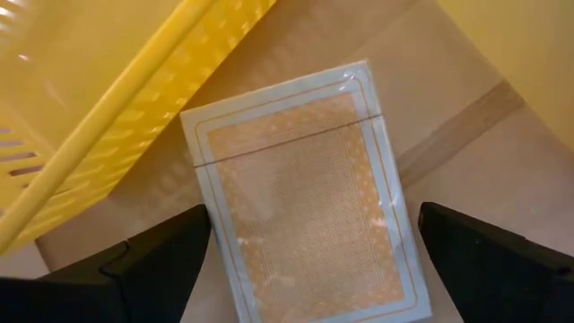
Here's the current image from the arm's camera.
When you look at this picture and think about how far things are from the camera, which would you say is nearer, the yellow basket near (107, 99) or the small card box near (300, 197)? yellow basket
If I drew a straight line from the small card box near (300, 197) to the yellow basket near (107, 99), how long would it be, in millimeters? 62
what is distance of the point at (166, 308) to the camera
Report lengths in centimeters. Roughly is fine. 8
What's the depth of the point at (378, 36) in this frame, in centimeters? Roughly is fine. 11
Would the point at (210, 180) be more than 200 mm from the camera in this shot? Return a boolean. false
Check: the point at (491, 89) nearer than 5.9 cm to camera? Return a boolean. false
